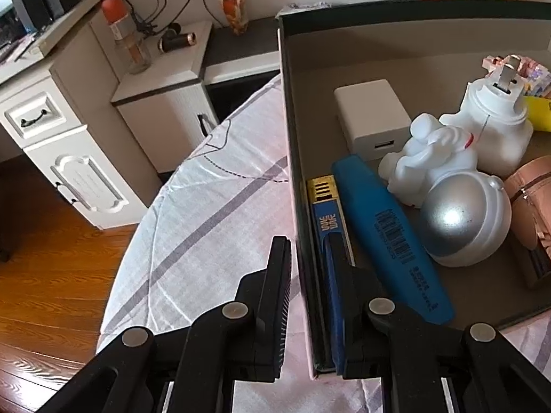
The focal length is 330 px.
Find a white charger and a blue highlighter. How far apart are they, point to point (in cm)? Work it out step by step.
White charger: pixel (372, 120), depth: about 18.8 cm
Blue highlighter: pixel (391, 237), depth: about 14.3 cm
Difference in the image plane: about 5.8 cm
Depth difference = 18.8 - 14.3 = 4.5 cm
Straight-line distance = sqrt(difference in the image plane^2 + depth difference^2) = sqrt(5.8^2 + 4.5^2) = 7.3 cm
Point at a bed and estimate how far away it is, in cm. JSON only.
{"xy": [204, 210], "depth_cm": 19.0}
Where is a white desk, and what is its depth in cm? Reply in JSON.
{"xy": [44, 109], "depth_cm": 64.7}
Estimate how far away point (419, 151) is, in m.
0.139
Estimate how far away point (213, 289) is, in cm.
15.5
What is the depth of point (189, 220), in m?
0.187
